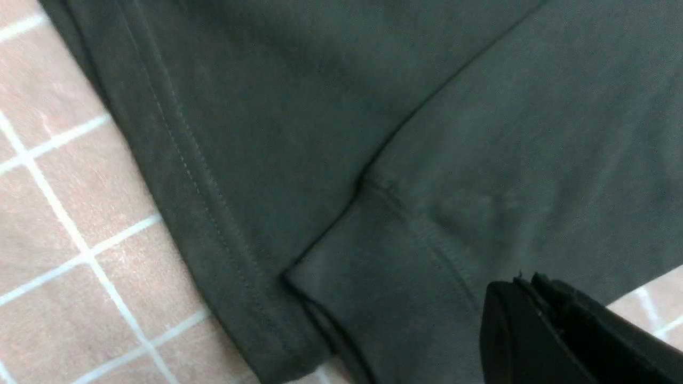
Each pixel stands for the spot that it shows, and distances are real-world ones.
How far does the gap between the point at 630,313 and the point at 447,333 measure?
94 millimetres

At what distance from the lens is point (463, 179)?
207 millimetres

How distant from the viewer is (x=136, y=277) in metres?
0.18

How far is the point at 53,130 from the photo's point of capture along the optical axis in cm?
17.5

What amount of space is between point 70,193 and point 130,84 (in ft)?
0.15

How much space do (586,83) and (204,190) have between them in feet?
0.56

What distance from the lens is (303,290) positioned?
0.644ft

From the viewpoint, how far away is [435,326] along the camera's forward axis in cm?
21.1

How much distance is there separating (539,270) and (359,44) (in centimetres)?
12.8

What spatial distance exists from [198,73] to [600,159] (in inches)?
6.99

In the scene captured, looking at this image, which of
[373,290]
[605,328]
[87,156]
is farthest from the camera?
[373,290]

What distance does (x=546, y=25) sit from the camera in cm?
21.0

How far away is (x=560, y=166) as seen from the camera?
216 mm

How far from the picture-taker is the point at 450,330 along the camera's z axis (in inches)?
8.36

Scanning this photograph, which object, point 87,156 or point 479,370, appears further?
point 479,370

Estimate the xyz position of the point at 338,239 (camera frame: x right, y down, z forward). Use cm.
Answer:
(-0.2, 1.7, 19.8)

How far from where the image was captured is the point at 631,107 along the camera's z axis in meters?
0.22

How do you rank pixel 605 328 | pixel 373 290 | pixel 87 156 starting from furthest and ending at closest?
pixel 373 290 > pixel 87 156 > pixel 605 328

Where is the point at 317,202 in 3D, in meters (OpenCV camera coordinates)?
(-0.010, 0.002, 0.196)

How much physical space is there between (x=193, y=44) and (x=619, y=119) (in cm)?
18.7

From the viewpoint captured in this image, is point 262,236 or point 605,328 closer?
point 605,328

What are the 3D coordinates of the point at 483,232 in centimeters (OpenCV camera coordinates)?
(6.1, 1.5, 21.1)

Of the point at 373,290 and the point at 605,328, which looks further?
the point at 373,290
